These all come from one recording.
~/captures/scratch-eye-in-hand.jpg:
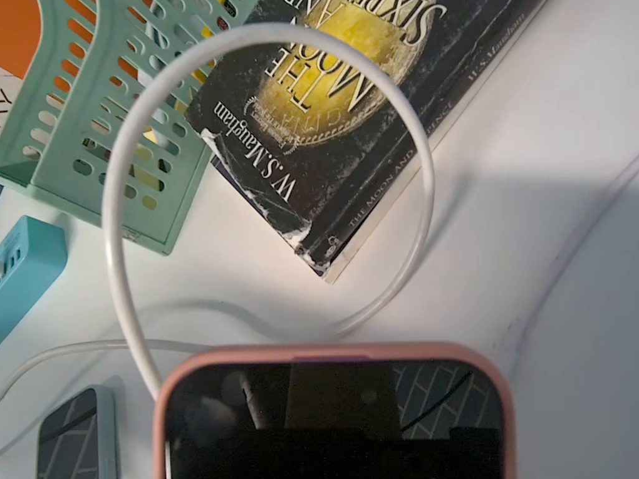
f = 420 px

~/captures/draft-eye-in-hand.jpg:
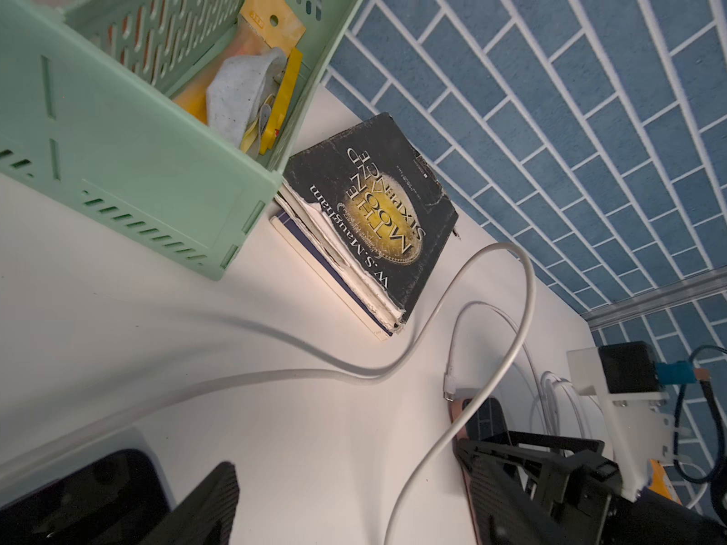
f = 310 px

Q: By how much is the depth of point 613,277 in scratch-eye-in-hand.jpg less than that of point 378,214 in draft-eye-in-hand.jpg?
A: 5.1 in.
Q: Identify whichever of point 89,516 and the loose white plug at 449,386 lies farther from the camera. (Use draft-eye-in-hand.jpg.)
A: The loose white plug at 449,386.
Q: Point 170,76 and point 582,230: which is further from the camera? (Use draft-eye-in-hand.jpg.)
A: Point 582,230.
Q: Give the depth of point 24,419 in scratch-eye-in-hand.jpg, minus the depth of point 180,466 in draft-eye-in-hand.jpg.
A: 7.7 in.
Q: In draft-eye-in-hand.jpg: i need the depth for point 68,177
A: 5.4 in.
